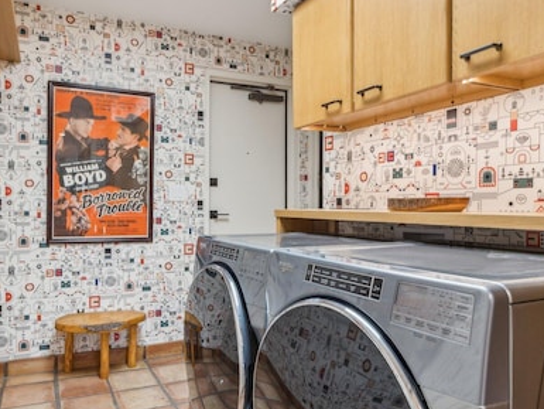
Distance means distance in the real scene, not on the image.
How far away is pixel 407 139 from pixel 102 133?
7.20ft

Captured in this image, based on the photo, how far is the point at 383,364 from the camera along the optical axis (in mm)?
808

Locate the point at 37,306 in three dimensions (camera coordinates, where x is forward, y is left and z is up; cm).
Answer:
(298, 167, -72)

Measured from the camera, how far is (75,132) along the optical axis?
313 cm

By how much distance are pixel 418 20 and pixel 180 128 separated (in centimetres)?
223

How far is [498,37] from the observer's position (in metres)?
1.46

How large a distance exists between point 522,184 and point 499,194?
3.3 inches

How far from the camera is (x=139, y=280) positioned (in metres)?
3.32

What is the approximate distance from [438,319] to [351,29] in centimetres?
160

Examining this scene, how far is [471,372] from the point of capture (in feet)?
2.24

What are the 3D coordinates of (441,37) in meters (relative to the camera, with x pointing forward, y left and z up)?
(1.63, -0.57, 0.57)

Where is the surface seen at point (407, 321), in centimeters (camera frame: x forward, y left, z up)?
(79, -23, -20)

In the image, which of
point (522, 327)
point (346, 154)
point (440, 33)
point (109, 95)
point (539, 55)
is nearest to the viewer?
point (522, 327)

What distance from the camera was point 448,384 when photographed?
71 centimetres

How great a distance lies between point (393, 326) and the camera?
811 millimetres

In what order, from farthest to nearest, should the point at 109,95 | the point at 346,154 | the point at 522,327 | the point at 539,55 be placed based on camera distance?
the point at 109,95 → the point at 346,154 → the point at 539,55 → the point at 522,327

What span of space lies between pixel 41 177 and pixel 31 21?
3.56 ft

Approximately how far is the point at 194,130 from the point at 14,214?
1.49m

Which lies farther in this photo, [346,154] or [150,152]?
[150,152]

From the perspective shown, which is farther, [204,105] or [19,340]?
[204,105]

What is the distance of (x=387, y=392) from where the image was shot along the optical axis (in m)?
0.80

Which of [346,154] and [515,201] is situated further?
[346,154]

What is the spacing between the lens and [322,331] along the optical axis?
971 millimetres
